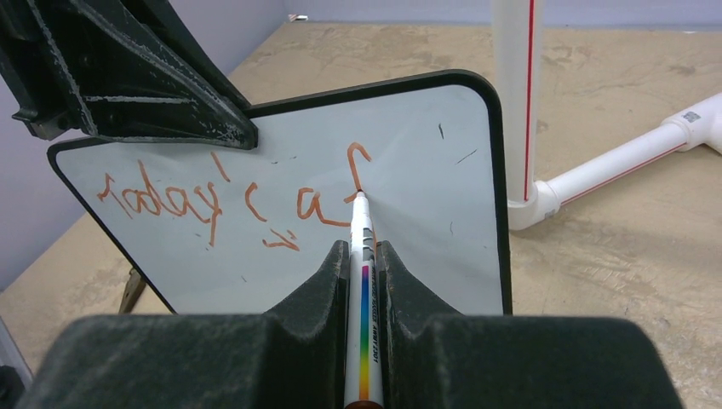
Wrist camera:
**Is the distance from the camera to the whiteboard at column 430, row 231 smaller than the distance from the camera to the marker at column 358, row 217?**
No.

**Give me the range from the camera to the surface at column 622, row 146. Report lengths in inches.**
Around 12.8 inches.

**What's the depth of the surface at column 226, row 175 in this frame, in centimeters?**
Approximately 22.0 centimeters.

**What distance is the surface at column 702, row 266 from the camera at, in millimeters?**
The camera is 275 millimeters from the surface at column 702, row 266.

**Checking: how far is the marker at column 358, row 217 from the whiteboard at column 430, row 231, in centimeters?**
Somewhere around 5.5 centimeters.

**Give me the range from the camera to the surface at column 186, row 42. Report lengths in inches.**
Roughly 7.1 inches from the viewpoint.

